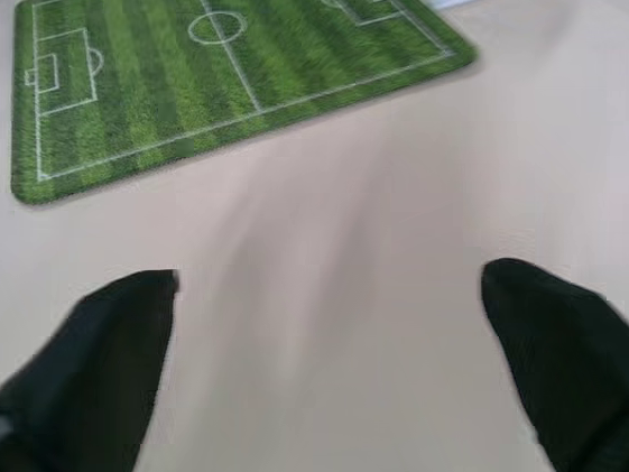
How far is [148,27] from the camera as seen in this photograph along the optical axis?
0.248 meters

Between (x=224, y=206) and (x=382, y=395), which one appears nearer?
(x=382, y=395)

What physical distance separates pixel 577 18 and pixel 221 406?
0.256 m

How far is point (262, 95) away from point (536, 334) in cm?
17.2

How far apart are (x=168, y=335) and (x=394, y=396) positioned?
67 millimetres

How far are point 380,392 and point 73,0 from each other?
28.7 cm

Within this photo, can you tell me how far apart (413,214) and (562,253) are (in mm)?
52

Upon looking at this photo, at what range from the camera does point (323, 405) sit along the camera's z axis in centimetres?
12.9

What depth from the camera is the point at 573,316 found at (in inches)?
2.74

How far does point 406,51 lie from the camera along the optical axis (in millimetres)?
227

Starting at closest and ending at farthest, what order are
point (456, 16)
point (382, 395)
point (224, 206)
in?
1. point (382, 395)
2. point (224, 206)
3. point (456, 16)

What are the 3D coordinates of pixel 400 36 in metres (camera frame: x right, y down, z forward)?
(0.045, -0.105, 0.235)

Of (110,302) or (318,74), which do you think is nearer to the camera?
(110,302)

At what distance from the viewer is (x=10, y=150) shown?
0.195m

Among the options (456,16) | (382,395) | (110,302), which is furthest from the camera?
(456,16)

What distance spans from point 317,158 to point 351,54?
0.076 m

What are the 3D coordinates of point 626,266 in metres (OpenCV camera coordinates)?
(0.104, 0.010, 0.147)

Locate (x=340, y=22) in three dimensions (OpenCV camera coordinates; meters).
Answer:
(0.014, -0.118, 0.248)

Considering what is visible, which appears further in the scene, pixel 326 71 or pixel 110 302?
pixel 326 71

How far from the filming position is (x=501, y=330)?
94 mm

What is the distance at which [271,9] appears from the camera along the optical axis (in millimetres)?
261

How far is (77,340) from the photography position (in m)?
0.065

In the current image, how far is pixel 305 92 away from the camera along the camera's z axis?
214mm
